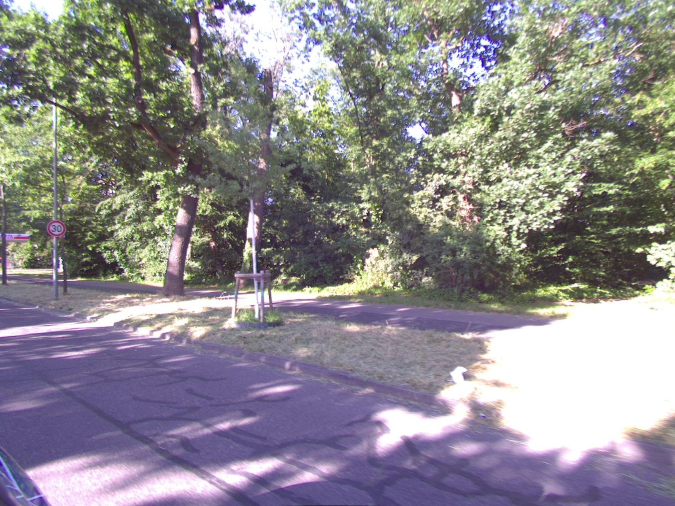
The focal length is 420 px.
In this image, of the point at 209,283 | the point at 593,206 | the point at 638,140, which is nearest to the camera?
the point at 638,140

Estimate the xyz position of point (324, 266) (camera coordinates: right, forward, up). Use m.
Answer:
(-0.58, 19.19, -0.62)

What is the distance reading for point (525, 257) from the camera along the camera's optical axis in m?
15.1

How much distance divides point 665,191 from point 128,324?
52.2ft

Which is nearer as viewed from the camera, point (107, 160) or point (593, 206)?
point (593, 206)

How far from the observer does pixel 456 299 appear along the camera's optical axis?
519 inches

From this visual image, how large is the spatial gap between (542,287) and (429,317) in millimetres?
7564

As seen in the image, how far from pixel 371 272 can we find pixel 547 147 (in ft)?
26.0

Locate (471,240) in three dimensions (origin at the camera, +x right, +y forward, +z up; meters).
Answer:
(4.25, 13.43, 0.39)

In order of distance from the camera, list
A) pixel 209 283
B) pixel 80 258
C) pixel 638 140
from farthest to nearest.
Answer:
pixel 80 258, pixel 209 283, pixel 638 140

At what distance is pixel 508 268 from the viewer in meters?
13.8

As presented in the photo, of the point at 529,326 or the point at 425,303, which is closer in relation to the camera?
the point at 529,326

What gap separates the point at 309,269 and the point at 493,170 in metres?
9.67

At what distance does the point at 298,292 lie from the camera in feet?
55.0

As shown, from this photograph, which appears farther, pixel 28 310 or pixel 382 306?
pixel 28 310

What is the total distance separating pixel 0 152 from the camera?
79.3ft

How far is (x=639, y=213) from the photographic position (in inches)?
678

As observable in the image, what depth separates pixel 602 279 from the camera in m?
17.9

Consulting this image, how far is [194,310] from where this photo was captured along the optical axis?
37.7ft

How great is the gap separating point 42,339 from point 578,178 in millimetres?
13108

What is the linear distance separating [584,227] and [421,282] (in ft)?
33.6

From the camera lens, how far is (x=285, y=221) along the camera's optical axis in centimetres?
1993

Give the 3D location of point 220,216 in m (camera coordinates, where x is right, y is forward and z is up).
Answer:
(-5.87, 21.05, 1.78)
